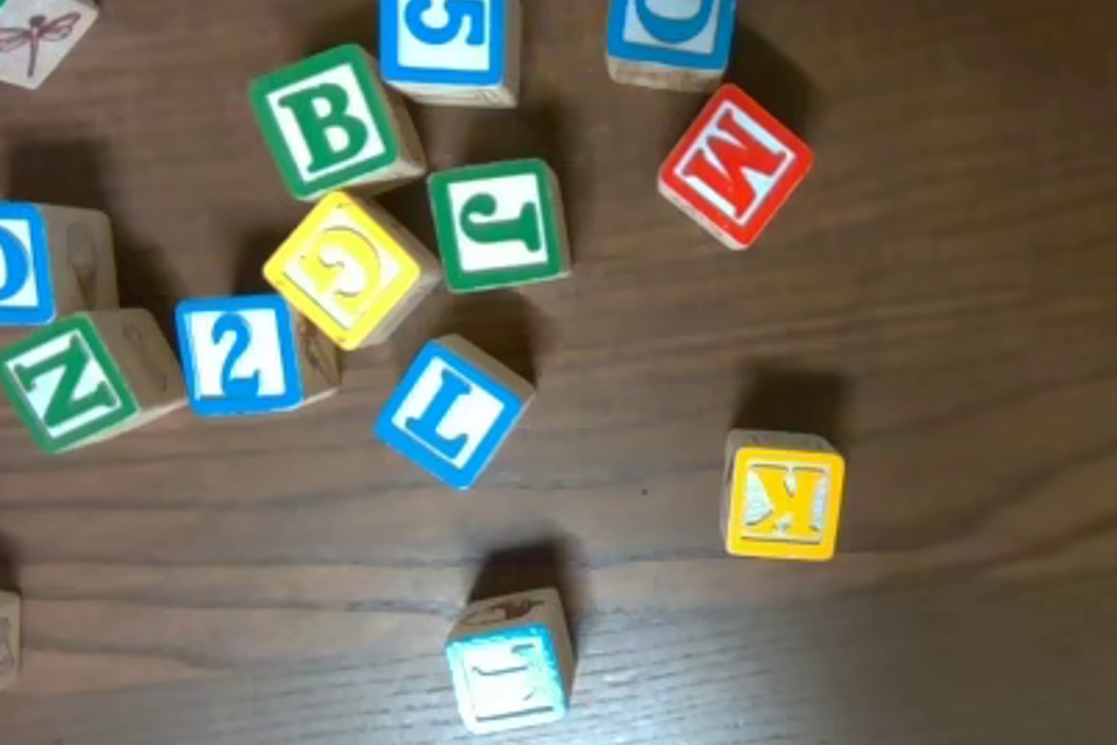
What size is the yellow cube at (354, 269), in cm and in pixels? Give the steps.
Actual size ~ 3.4 cm
Edges: (308, 319), (397, 223)
Size in pixels = sqrt((397 - 308)**2 + (319 - 223)**2) = 131 px
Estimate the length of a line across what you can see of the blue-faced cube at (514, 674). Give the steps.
Actual size ~ 3.8 cm
Edges: (499, 597), (524, 725)
Size in pixels = sqrt((524 - 499)**2 + (725 - 597)**2) = 130 px
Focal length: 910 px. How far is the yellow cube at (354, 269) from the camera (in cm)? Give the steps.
Distance = focal length * actual size / size in pixels = 910 * 3.4 / 131 = 23.6 cm
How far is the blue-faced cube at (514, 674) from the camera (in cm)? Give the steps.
Distance = focal length * actual size / size in pixels = 910 * 3.8 / 130 = 26.6 cm
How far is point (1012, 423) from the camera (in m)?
0.28
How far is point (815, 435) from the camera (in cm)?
27.5
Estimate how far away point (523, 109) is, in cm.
25.2
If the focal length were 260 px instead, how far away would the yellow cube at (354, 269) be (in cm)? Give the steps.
Distance = focal length * actual size / size in pixels = 260 * 3.4 / 131 = 6.7 cm
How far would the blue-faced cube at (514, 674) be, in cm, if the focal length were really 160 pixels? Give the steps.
Distance = focal length * actual size / size in pixels = 160 * 3.8 / 130 = 4.7 cm
